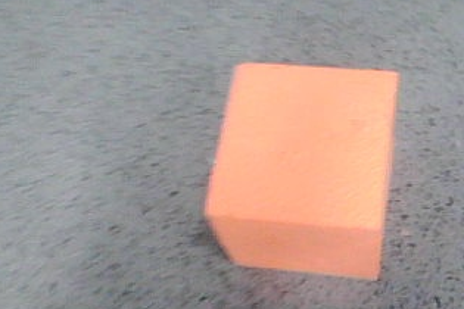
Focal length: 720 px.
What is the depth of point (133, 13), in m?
0.356
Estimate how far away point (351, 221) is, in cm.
23.7
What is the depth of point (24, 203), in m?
0.329
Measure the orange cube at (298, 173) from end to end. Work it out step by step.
Physical size ≈ 8.1 cm
Opposite edges: (289, 270), (310, 66)
Size in pixels = √((310 - 289)² + (270 - 66)²) = 205 px
